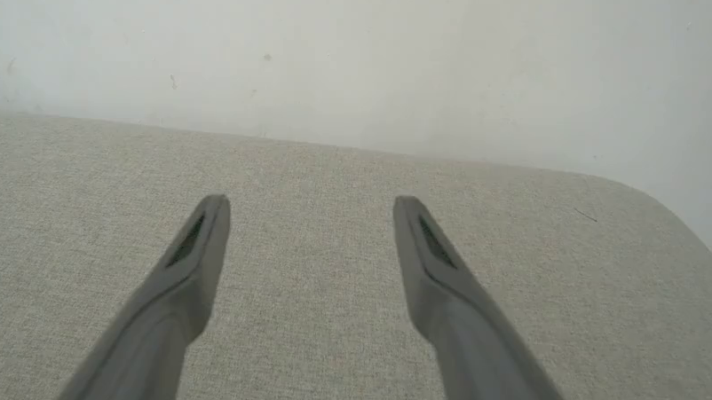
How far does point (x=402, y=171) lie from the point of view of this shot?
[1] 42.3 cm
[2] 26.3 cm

[1] 42.3 cm

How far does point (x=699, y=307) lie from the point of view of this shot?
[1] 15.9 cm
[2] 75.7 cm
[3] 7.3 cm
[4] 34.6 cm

[4] 34.6 cm

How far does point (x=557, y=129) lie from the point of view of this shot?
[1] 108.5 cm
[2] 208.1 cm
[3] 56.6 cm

[3] 56.6 cm

